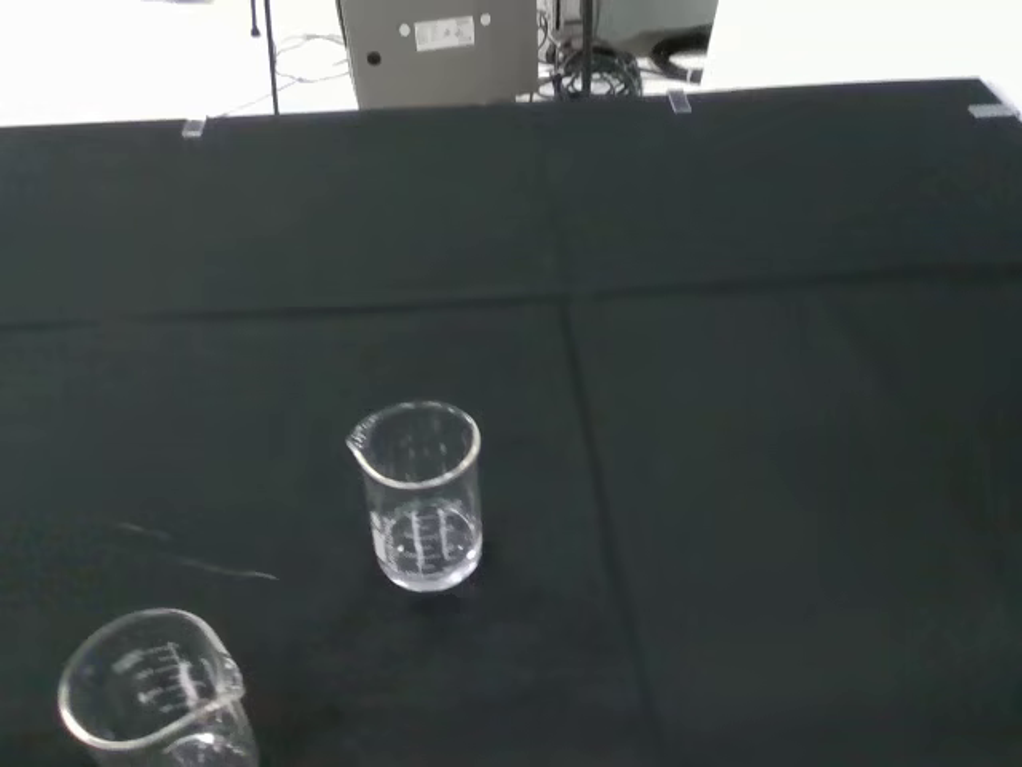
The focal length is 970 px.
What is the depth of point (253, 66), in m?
2.617
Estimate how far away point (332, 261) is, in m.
0.827
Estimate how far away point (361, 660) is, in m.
0.544
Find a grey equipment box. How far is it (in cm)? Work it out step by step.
Pixel: (433, 48)
Opposite edges: (350, 54), (535, 54)
Apparent span = 535 - 350 = 185 px
True span ≈ 41.8 cm
Distance = focal length · true span / apparent span = 970 · 41.8 / 185 = 219.2 cm
